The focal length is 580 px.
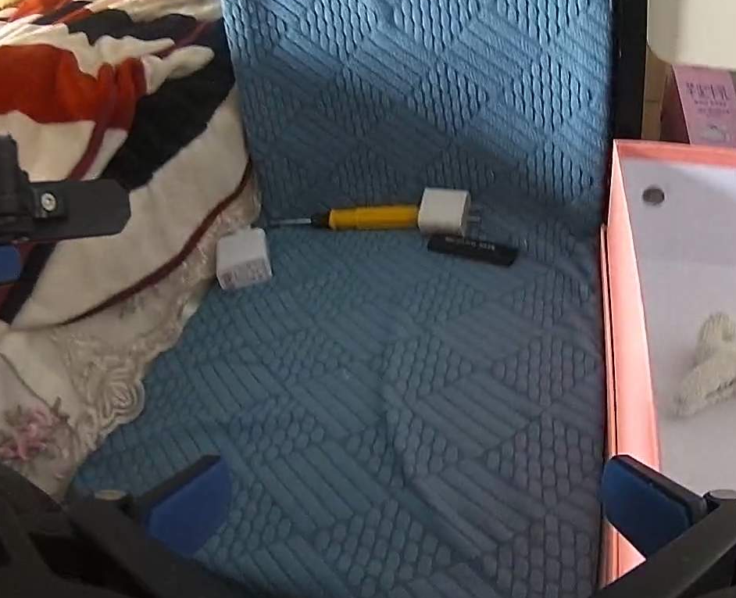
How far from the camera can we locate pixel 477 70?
0.435m

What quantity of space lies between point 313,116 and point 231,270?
160mm

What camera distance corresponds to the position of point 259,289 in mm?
498

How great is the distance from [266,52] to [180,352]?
0.277 meters

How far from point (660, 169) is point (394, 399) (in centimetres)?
25.9

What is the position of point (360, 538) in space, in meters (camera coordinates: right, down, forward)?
(-0.006, 0.136, 0.308)

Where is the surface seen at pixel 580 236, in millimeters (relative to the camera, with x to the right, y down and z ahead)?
(183, -56, 474)

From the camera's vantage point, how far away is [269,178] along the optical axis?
1.834ft

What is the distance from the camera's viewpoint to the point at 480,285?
17.86 inches

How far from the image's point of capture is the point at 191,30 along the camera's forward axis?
0.565 metres

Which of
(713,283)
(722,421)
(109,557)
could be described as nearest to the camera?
(109,557)

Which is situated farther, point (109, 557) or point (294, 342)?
point (294, 342)

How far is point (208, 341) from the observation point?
45.7 cm

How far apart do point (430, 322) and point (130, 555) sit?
0.370 meters

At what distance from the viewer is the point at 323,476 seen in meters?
0.345

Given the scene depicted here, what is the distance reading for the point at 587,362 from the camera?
1.224 ft

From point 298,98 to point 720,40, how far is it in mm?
365

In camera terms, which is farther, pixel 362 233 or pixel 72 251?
pixel 362 233

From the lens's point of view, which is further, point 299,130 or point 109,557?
point 299,130

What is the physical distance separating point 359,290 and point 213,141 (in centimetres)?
20.2

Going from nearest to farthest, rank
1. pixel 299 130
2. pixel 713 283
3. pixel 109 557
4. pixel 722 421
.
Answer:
pixel 109 557 → pixel 722 421 → pixel 713 283 → pixel 299 130

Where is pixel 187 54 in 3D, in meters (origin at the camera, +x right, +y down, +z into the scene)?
(-0.184, -0.246, 0.525)

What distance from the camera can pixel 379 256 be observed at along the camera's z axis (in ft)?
1.655
